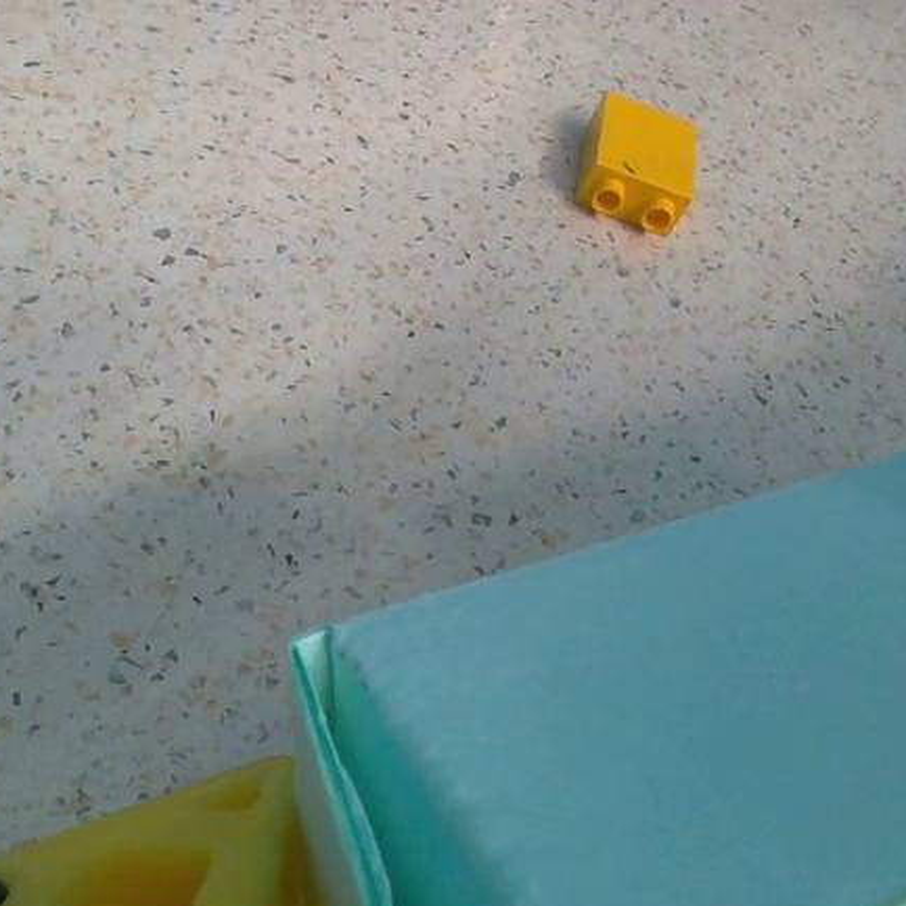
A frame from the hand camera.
**Give the two-axis move, ignoring depth, that centers the gripper on the box at (689,735). Use centimeters. Number only. Use signs: + is right and down.**
[2.3, -2.9]

